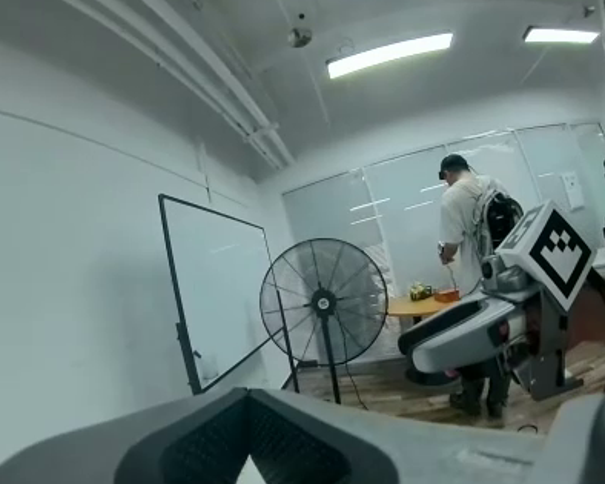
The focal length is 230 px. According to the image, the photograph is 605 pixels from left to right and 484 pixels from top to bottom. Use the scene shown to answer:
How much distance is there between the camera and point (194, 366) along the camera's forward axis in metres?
0.765

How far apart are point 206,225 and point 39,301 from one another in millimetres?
855

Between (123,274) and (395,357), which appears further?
(395,357)

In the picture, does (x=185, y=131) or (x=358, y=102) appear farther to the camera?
(x=358, y=102)

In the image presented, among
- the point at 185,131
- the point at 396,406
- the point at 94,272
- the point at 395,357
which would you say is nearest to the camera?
the point at 94,272

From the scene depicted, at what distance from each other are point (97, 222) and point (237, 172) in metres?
1.937

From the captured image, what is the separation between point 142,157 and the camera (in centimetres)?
119.1

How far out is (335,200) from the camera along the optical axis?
9.502 ft

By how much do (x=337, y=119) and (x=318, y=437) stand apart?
337.0cm

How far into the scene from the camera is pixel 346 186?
288.2 cm

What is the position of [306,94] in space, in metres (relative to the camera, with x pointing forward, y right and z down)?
(3.030, 0.129, -2.025)

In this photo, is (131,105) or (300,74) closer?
(131,105)

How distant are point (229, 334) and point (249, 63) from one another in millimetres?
2738

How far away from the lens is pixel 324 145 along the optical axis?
2.969m

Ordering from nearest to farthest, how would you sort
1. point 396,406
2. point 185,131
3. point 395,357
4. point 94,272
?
point 94,272 < point 396,406 < point 185,131 < point 395,357

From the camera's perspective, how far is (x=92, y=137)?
2.812 feet

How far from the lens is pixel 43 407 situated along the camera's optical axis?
0.333 m

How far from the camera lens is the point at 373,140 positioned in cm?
284.3

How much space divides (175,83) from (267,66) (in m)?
0.986

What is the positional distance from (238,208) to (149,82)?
142.3 centimetres

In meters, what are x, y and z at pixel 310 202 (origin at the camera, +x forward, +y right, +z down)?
(2.958, 0.111, -0.500)

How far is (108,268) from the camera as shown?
31.12 inches

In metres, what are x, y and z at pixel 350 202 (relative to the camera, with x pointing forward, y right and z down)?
(2.852, 0.582, -0.478)
